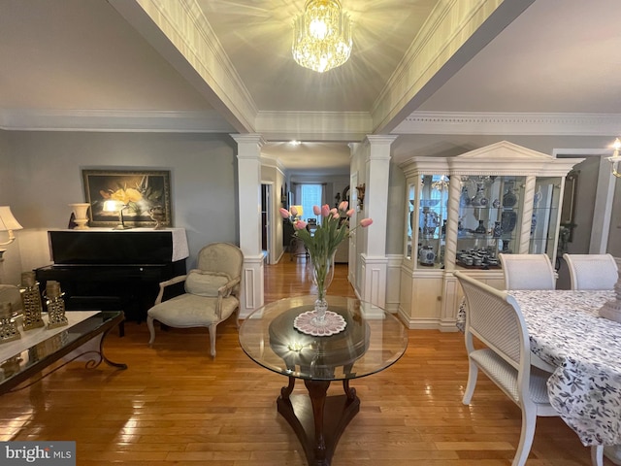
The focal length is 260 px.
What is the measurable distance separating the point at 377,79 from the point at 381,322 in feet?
6.38

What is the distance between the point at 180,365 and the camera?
2.30m

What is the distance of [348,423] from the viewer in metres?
1.67

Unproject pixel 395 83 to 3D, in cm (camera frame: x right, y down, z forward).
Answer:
(69, -120, 209)

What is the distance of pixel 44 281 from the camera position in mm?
2727

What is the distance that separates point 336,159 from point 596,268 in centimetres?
459

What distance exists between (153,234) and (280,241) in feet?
14.3

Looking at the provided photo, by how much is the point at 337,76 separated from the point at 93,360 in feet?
10.4

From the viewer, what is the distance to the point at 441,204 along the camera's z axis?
117 inches

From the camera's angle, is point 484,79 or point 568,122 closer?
point 484,79

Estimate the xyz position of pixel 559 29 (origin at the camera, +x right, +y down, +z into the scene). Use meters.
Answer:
(1.47, -1.20, 1.53)

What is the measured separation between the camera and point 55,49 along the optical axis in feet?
5.91

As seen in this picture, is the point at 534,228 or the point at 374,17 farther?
the point at 534,228

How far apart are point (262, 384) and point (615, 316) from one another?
2357 mm

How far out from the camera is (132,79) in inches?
87.0

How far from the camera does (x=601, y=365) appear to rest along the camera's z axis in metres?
1.13

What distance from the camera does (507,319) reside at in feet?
4.73

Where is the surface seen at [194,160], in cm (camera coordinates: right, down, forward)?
(-141, -88, 315)

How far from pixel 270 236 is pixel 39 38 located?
4.61 meters

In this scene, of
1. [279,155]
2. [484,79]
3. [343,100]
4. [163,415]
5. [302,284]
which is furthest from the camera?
[279,155]

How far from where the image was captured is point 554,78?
2.12 m

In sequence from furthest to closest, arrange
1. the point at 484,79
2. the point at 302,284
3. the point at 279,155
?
the point at 279,155 → the point at 302,284 → the point at 484,79

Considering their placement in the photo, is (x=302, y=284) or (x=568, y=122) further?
(x=302, y=284)
